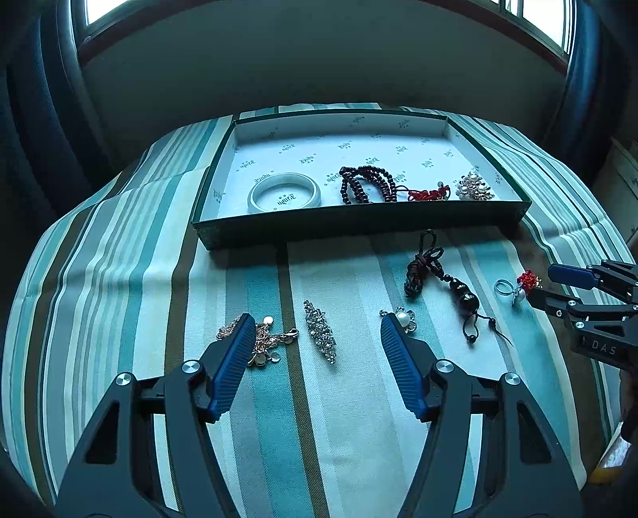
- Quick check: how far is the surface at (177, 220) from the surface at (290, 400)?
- I get 20.6 cm.
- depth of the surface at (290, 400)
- The depth is 12.8 cm.
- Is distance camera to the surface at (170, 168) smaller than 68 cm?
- yes
